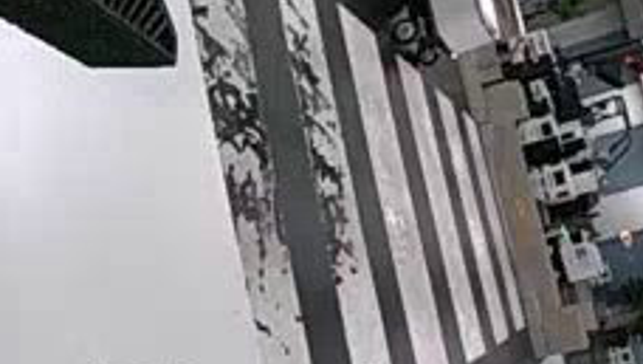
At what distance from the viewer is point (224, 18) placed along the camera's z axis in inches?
95.50

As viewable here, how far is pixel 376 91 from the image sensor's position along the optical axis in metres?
3.812

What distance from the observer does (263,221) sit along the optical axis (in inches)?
88.63

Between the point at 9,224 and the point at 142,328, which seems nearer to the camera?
the point at 9,224

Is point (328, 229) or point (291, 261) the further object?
point (328, 229)

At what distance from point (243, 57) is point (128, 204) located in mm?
1936

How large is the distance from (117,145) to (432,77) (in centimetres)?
491.8

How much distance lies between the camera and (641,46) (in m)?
5.868

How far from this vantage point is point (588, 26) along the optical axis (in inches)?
541.05

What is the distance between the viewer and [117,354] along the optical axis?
21.13 inches

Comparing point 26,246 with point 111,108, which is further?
point 111,108

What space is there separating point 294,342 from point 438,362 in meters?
1.531

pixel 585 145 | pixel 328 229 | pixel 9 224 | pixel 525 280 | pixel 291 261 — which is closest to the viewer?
pixel 9 224

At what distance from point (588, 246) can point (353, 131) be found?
6.685 metres

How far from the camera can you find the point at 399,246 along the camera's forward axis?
11.140 feet

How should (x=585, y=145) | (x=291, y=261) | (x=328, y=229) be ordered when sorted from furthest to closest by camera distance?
(x=585, y=145), (x=328, y=229), (x=291, y=261)

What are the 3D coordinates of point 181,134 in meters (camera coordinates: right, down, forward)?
(-0.151, -0.052, 0.707)

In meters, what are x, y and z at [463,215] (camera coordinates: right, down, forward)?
(1.173, 0.280, 4.923)

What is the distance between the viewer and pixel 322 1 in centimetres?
341.3

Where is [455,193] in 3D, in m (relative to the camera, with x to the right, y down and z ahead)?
(1.092, 0.094, 4.883)

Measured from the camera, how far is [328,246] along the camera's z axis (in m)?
2.647

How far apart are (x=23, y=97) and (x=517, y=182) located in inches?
282.82

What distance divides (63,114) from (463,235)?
442.6 cm
